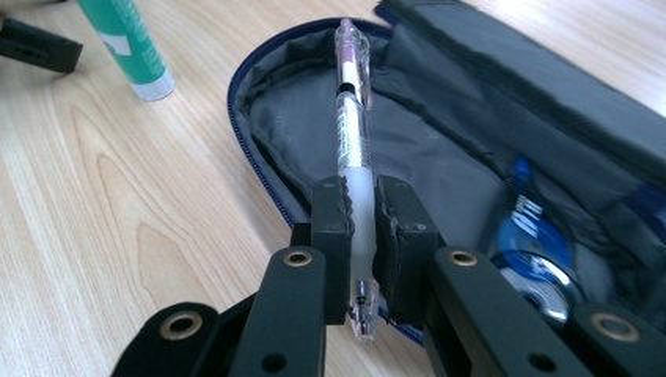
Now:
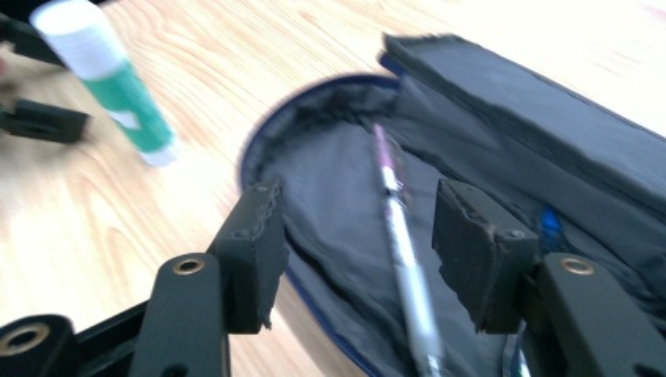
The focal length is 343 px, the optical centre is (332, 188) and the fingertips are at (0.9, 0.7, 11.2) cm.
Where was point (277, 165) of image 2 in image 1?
[266, 101]
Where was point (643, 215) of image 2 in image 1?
[604, 160]
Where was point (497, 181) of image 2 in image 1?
[476, 131]
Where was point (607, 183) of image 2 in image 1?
[575, 127]
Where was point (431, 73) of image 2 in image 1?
[421, 20]
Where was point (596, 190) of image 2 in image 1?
[565, 137]
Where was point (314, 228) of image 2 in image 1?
[298, 160]
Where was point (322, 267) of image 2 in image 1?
[302, 194]
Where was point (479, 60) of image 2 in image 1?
[472, 19]
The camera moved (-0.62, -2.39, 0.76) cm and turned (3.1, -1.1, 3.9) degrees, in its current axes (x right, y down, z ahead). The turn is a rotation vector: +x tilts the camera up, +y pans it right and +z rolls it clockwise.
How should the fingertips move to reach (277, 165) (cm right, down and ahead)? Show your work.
Match in image 1: (266, 101)
Lens distortion: small
With the camera's turn undone = (266, 101) rotated by (-3.1, 1.1, -3.9) degrees = (268, 125)
Parallax in y = 125 - 165 = -40 px
Pixels from centre = 125 - 188 = -63 px
Depth = (focal length · move down - pixels from centre · move ahead) / parallax = (343 · (-2.39) - (-63) · 0.76) / (-40) = (-819.77 - (-47.88)) / (-40) = -771.89 / (-40) = 19.3 cm
Right of the camera = (x - centre x) · depth / focal length = (277 - 332) · 19.3 / 343 = -3.1 cm
Down from the camera = (y - centre y) · depth / focal length = (165 - 188) · 19.3 / 343 = -1.3 cm
From the fingertips = (right, down, depth) - fingertips = (-3.1, -1.3, 19.3) - (0.9, 0.7, 11.2) = (-4.0, -2.0, 8.1) cm
Between the fingers? no
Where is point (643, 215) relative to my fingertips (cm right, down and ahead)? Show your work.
Match in image 1: (604, 160)
Lens distortion: small
With the camera's turn undone = (604, 160) rotated by (-3.1, 1.1, -3.9) degrees = (612, 159)
Parallax in y = 159 - 215 = -56 px
Pixels from centre = 159 - 188 = -29 px
Depth = (focal length · move down - pixels from centre · move ahead) / parallax = (343 · (-2.39) - (-29) · 0.76) / (-56) = (-819.77 - (-22.04)) / (-56) = -797.73 / (-56) = 14.2 cm
Right of the camera = (x - centre x) · depth / focal length = (643 - 332) · 14.2 / 343 = 12.9 cm
Down from the camera = (y - centre y) · depth / focal length = (215 - 188) · 14.2 / 343 = 1.1 cm
From the fingertips = (right, down, depth) - fingertips = (12.9, 1.1, 14.2) - (0.9, 0.7, 11.2) = (12.0, 0.4, 3.0) cm
Between the fingers? no
